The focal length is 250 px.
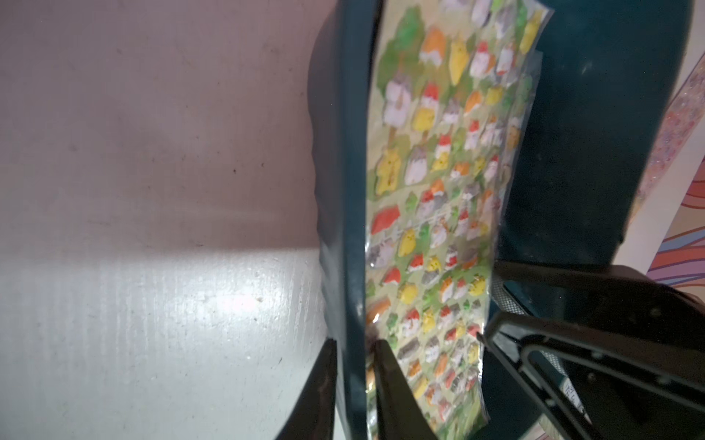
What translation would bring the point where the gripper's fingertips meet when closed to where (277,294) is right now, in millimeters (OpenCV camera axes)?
(-38, -14, 28)

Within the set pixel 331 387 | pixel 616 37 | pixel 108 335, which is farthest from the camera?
pixel 616 37

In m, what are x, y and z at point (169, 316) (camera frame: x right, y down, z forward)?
(-0.078, 0.040, 0.104)

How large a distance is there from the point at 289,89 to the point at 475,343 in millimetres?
180

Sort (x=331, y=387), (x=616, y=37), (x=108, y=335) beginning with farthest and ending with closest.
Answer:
(x=616, y=37) > (x=108, y=335) > (x=331, y=387)

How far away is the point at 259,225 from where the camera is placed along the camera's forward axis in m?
0.109

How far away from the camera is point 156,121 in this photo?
8.3 cm

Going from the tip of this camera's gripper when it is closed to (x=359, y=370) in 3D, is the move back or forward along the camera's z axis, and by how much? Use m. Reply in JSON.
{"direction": "back", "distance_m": 0.019}

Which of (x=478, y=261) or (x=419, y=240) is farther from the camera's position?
(x=478, y=261)

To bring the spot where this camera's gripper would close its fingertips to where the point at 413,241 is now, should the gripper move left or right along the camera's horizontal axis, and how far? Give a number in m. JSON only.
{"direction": "right", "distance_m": 0.028}

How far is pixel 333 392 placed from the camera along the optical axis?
2.87 inches

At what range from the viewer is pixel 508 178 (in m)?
0.148

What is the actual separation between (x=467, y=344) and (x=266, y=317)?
0.128 m

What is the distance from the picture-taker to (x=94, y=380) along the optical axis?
97 mm

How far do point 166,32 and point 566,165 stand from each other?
20.0cm

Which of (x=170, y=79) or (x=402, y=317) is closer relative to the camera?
(x=170, y=79)

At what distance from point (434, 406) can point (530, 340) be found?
7.8 centimetres

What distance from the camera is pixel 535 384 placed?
0.110m

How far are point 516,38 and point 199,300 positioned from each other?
0.178m

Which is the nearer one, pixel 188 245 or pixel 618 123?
pixel 188 245

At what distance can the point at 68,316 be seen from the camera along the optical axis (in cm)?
8.8

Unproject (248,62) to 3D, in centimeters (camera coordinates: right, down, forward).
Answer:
(-3.8, -5.2, 8.9)

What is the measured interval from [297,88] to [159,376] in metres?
0.131

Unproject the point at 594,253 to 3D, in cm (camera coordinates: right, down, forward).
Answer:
(14.3, 2.0, 14.6)

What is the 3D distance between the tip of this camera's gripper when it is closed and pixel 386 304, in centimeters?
3.2

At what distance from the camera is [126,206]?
8.6 centimetres

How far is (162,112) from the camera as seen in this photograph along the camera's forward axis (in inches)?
3.26
